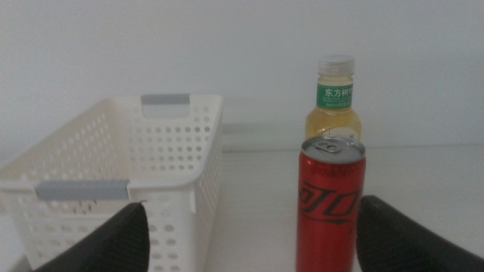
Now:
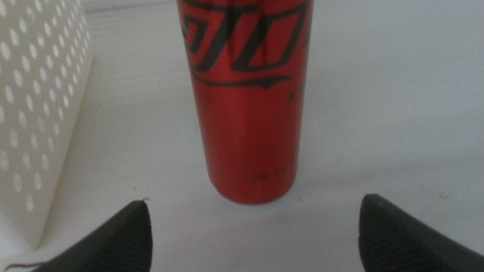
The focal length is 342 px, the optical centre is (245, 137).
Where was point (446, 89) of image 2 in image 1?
[463, 236]
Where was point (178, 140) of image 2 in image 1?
[276, 246]
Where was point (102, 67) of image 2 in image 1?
[225, 191]
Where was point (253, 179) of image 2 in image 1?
out of view
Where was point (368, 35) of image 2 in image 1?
[410, 189]
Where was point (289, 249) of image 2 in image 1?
out of view
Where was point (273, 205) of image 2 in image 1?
out of view
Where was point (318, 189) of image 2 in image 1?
out of view
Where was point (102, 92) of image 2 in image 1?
[226, 208]
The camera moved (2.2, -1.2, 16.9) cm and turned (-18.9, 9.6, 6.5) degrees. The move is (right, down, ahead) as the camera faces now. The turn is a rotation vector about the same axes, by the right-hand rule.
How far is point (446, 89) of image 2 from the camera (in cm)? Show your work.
In image 1: (463, 236)
Lens distortion: small
Without the rotation = (463, 236) rotated by (18.9, -9.6, -6.5) degrees = (387, 98)
Parallax in x = 387 − 446 = -59 px
Pixels from centre = 387 − 245 = 142 px
Depth = (focal length × move right − pixels from centre × move ahead) ÷ parallax = (342 × 2.2 − 142 × 16.9) ÷ (-59) = (752.4 − 2399.8) ÷ (-59) = -1647.4 ÷ (-59) = 27.9 cm
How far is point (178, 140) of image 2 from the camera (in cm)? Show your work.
In image 1: (276, 246)
Lens distortion: small
Without the rotation = (276, 246) rotated by (18.9, -9.6, -6.5) degrees = (223, 129)
Parallax in x = 223 − 178 = 45 px
Pixels from centre = 223 − 245 = -22 px
Depth = (focal length × move right − pixels from centre × move ahead) ÷ parallax = (342 × 2.2 − (-22) × 16.9) ÷ 45 = (752.4 − (-371.8)) ÷ 45 = 1124.2 ÷ 45 = 25.0 cm
